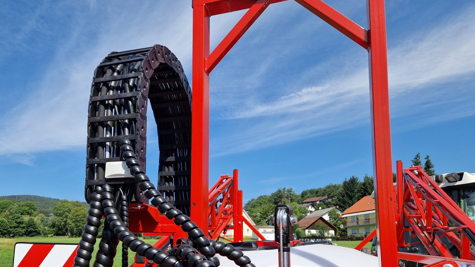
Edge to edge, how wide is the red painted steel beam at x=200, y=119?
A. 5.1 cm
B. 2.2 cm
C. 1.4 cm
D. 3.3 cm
A. 5.1 cm
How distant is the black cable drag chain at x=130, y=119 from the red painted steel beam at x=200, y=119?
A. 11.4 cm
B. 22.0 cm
B. 22.0 cm
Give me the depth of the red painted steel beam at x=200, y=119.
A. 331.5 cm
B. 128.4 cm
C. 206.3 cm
B. 128.4 cm
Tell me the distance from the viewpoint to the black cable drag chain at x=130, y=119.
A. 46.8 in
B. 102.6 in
A. 46.8 in
